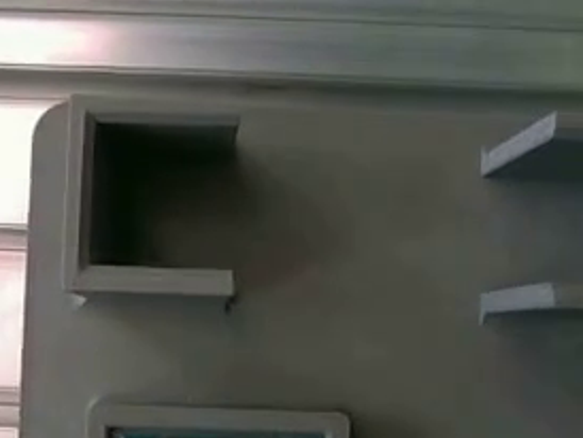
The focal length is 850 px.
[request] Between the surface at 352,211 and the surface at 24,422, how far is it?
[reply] 9.2 cm.
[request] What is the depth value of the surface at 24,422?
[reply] 18.9 cm.
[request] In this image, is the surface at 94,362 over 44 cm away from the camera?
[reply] No.
